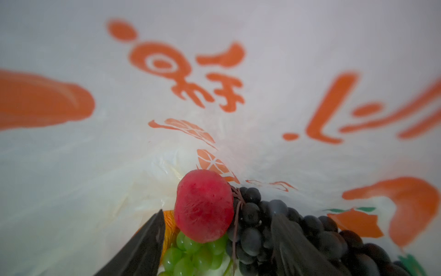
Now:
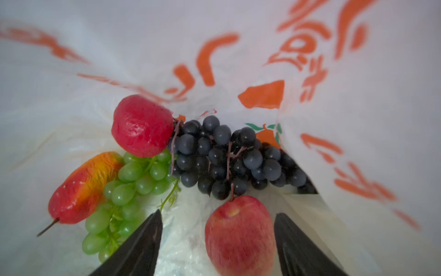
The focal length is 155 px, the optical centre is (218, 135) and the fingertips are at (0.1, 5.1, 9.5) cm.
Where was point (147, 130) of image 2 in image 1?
[209, 216]
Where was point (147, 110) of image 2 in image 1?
[211, 192]
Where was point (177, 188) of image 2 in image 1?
[233, 265]
